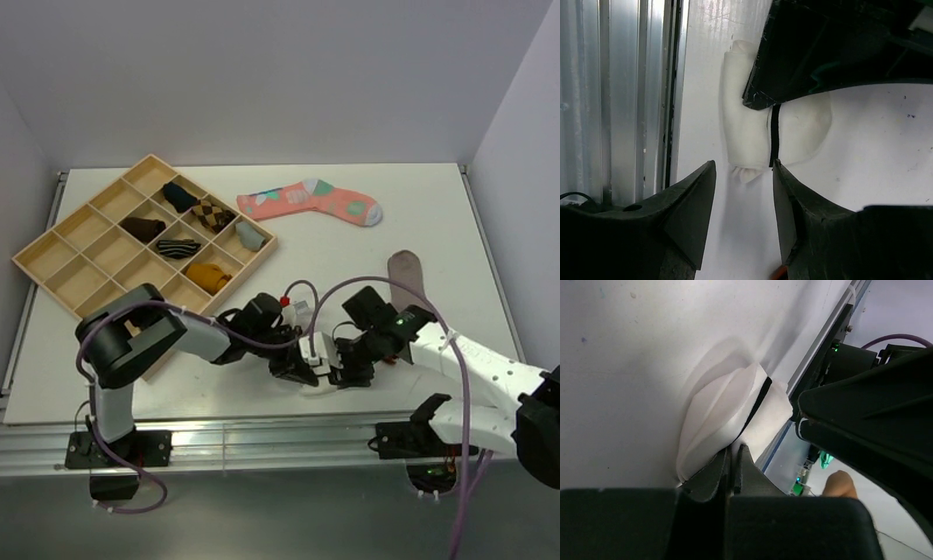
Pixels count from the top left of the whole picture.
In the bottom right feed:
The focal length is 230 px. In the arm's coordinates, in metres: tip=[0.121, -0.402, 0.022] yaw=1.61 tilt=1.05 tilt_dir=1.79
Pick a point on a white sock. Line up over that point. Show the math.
White sock: at (726, 411)
Going straight down, the gripper lands at: (718, 439)
Gap right in the image ≈ -0.012 m (measured in the arm's xy plane; from this camera angle, the point appears right of the landing spot)
Gap up in the image ≈ 0.041 m
Image right, in the arm's axes = (cos(yaw), sin(yaw)) = (cos(1.61), sin(1.61)) = (-0.039, 0.999)
Image up, in the arm's axes = (-sin(yaw), cos(yaw)) = (-0.999, -0.039)
Move = gap right · image right + gap up · image up = -0.012 · (-0.039, 0.999) + 0.041 · (-0.999, -0.039) = (-0.040, -0.014) m
Target = tip + move = (0.121, -0.402) + (-0.040, -0.014) = (0.081, -0.416) m
Length of the move = √((-0.040)² + (-0.014)²) = 0.042 m
Lined up before the move (within 0.02 m)? 0.042 ≥ 0.02, so no
